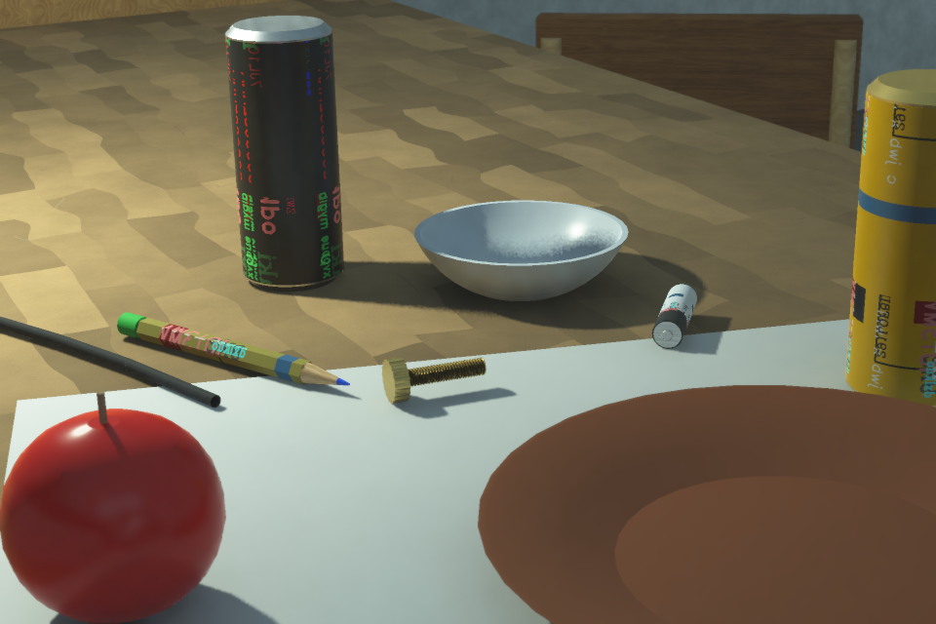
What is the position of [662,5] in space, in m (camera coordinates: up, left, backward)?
(0.882, -0.560, -4.432)

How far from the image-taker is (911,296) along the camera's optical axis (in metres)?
0.616

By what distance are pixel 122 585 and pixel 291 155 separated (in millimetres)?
337

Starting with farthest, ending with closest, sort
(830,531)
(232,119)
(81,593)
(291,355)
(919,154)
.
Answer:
(232,119) → (291,355) → (919,154) → (830,531) → (81,593)

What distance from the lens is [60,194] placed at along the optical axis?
97.1 centimetres

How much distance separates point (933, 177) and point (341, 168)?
49.7cm

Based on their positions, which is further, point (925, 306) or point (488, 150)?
point (488, 150)

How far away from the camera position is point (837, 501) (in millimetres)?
557

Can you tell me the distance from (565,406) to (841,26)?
145.2cm

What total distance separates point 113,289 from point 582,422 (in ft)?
1.046

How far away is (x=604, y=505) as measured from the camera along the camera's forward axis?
55.0cm

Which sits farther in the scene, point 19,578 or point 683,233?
point 683,233

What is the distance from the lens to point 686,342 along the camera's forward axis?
0.714 m

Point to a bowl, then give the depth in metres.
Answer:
[521,244], 0.828 metres

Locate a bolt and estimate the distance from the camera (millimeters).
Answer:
[407,378], 647 millimeters

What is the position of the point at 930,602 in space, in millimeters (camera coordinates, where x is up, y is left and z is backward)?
(-93, -148, -492)

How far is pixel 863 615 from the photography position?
19.12 inches

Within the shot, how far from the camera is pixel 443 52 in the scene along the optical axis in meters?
1.377

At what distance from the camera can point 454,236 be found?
818 millimetres
